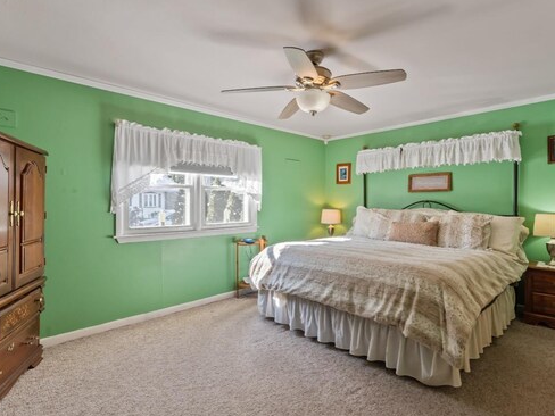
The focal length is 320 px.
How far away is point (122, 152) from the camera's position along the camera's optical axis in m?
3.42

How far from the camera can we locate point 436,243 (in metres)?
3.42

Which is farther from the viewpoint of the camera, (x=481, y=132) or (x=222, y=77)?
(x=481, y=132)

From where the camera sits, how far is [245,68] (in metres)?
2.82

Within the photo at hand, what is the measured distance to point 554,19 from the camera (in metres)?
1.86

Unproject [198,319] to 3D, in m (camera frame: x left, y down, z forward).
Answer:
(0.84, 1.22, 3.60)

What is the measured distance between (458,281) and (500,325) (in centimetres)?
117

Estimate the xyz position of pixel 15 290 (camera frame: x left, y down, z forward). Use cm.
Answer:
(177, 56, 238)

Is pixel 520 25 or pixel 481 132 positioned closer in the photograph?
pixel 520 25

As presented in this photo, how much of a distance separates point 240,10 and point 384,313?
2.28m

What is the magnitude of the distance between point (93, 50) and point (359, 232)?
349 cm

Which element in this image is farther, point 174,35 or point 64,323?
point 64,323

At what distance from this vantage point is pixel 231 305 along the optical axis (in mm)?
4073

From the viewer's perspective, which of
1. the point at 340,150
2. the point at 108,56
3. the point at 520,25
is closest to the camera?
the point at 520,25

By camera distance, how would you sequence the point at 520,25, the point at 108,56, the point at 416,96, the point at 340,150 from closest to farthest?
the point at 520,25, the point at 108,56, the point at 416,96, the point at 340,150

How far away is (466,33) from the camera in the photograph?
207cm

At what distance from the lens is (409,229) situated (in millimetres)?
3590

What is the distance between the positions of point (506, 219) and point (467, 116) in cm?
147

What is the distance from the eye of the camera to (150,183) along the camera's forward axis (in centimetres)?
373

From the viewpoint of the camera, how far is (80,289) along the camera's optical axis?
326 cm

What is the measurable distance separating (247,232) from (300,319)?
1721 millimetres

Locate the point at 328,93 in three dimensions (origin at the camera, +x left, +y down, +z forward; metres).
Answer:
(-0.42, -0.92, 2.49)

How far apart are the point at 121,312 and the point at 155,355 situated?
919 mm
